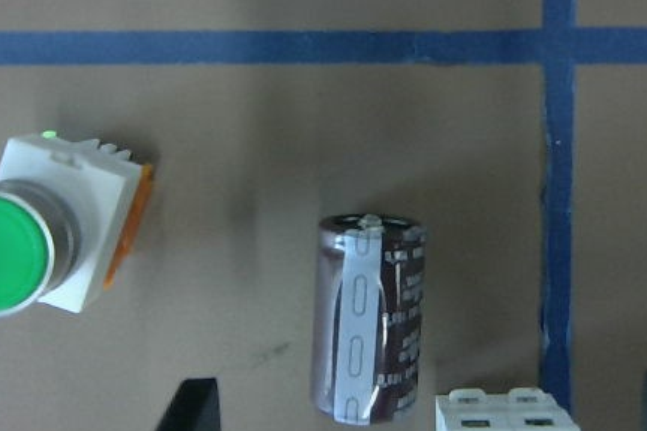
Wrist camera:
How far left or right of the fingertips is the capacitor at (372, 253)? In inches, please. Reply in plain English.
Around 0.5 inches left.
Before grasping, in my camera's picture, do I need to go up or down to point straight at the capacitor at (372, 253)? Reply in plain English.
Needs to go up.
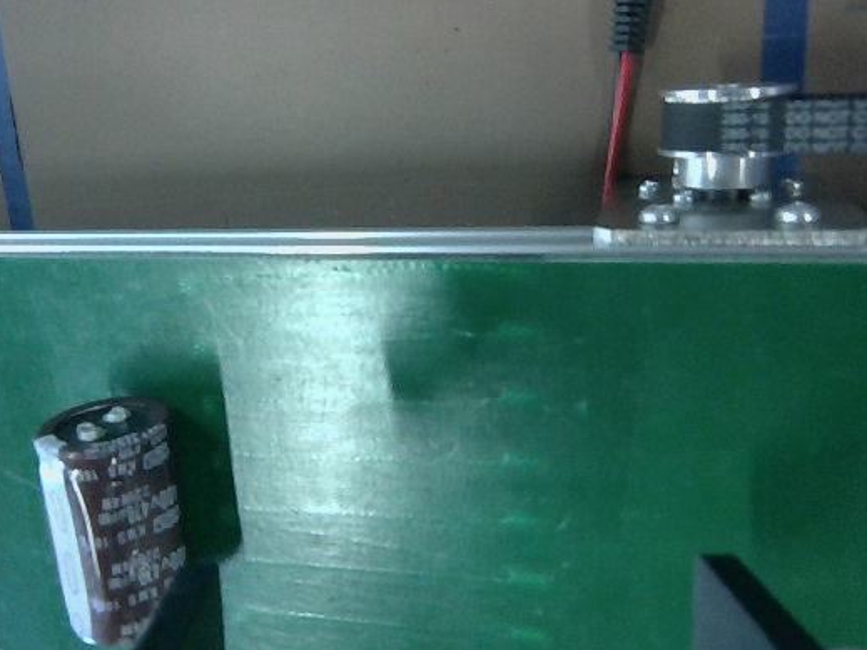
How far left or right of the fingertips is the capacitor at (111, 490)? In inches, please. Reply in plain English.
Around 3.0 inches left.
Before grasping, in my camera's picture, do I need to go up or down to point straight at the capacitor at (111, 490)? Reply in plain English.
Needs to go up.
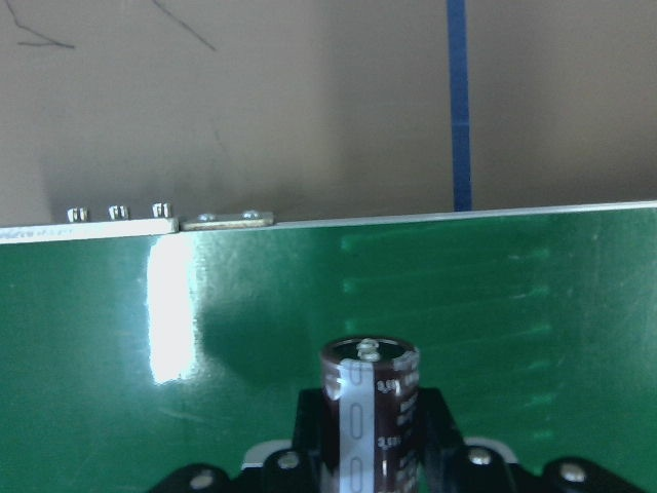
Before grasping, in my camera's picture, do I need to go up or down to point straight at the capacitor at (371, 374)? Reply in plain English.
Needs to go up.
